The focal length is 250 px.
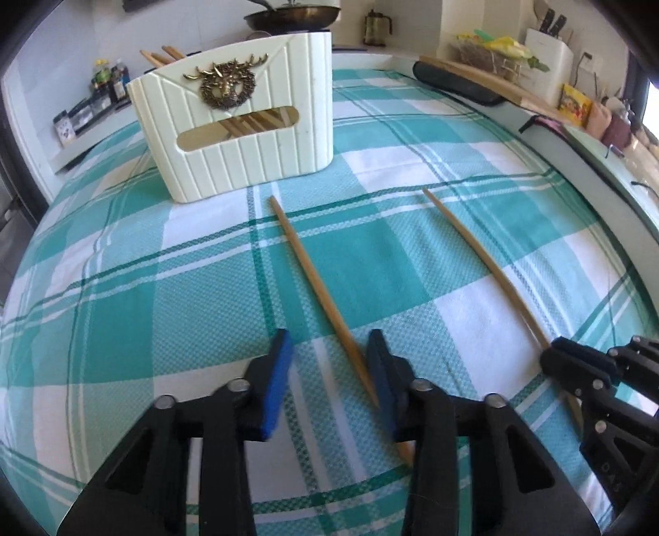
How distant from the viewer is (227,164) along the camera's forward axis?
0.178 m

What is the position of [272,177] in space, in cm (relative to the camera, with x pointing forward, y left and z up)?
(20.1, 4.6, 8.0)

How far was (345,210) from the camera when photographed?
0.180 meters

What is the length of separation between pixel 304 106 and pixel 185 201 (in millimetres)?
127

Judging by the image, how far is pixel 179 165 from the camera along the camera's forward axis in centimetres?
16.3

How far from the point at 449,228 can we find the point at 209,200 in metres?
0.194

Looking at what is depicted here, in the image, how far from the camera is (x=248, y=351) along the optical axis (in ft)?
0.402

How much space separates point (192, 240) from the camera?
0.169m

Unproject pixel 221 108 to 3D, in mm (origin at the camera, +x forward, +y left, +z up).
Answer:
(138, 73, 114)

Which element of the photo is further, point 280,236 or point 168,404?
point 280,236

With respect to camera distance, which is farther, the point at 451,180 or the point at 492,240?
the point at 451,180

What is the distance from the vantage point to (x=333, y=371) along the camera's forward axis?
0.114 metres

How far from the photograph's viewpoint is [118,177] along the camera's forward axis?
252mm

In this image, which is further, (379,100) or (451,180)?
(379,100)

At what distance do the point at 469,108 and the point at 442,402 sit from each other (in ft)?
1.545

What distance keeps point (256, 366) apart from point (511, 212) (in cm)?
23.2

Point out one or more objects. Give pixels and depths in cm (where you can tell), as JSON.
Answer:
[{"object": "white knife block", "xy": [547, 57]}, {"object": "cream utensil holder", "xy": [239, 120], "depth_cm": 15.4}, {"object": "dark long case", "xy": [457, 84], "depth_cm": 32.2}]

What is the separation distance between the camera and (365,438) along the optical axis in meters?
0.095
